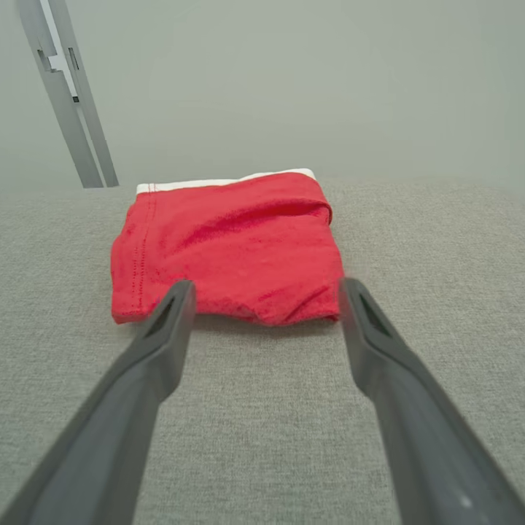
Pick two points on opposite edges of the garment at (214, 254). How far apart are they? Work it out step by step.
Physical size: about 15.7 cm
Edges: (111, 264), (334, 243)
Apparent size = sqrt((334 - 111)^2 + (264 - 243)^2) = 224 px
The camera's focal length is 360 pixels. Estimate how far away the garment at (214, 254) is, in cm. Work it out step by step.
Distance = focal length * physical size / apparent size = 360 * 15.7 / 224 = 25.2 cm
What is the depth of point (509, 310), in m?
0.238
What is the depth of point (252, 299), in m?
0.217
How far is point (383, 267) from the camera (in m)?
0.277
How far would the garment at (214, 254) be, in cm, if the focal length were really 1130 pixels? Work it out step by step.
Distance = focal length * physical size / apparent size = 1130 * 15.7 / 224 = 79.2 cm
